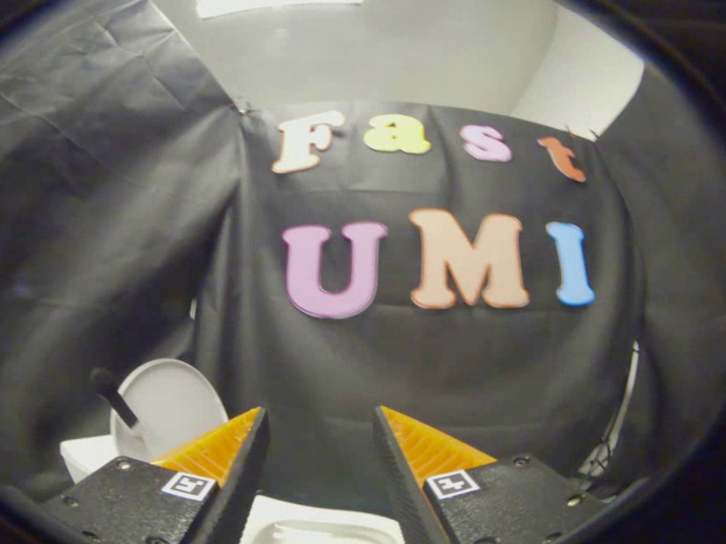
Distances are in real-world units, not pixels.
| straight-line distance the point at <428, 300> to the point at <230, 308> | 53.3 cm |
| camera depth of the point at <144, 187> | 56.0 cm |
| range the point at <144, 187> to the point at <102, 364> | 53.1 cm |
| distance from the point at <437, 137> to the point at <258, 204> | 73.1 cm |
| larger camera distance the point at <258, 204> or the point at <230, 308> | the point at <258, 204> |
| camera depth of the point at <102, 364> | 35.8 cm |
